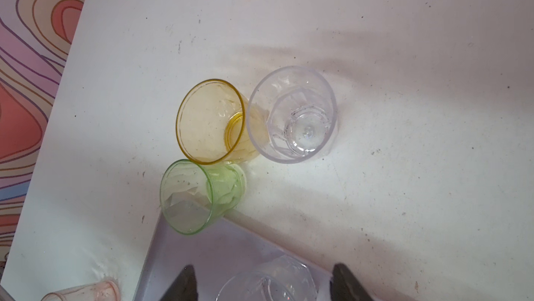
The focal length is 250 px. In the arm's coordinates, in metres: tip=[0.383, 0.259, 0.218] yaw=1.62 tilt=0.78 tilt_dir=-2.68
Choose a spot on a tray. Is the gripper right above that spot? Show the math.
Tray: at (225, 250)
Going straight down, the gripper lands at: (332, 228)
Gap right in the picture ≈ -0.135 m
Gap up in the picture ≈ -0.030 m
Picture right, in the arm's axes = (cos(yaw), sin(yaw)) = (cos(1.62), sin(1.62)) = (-0.049, 0.999)
Picture up, in the arm's axes = (-sin(yaw), cos(yaw)) = (-0.999, -0.049)
Move = gap right × picture right + gap up × picture up = -0.135 × (-0.049, 0.999) + (-0.030) × (-0.999, -0.049) = (0.037, -0.133) m
New position = tip + move = (0.383, 0.259) + (0.037, -0.133) = (0.420, 0.126) m
Length of the move = √(0.037² + (-0.133)²) = 0.138 m
Lined up (within 0.02 m)? 0.138 ≥ 0.02, so no
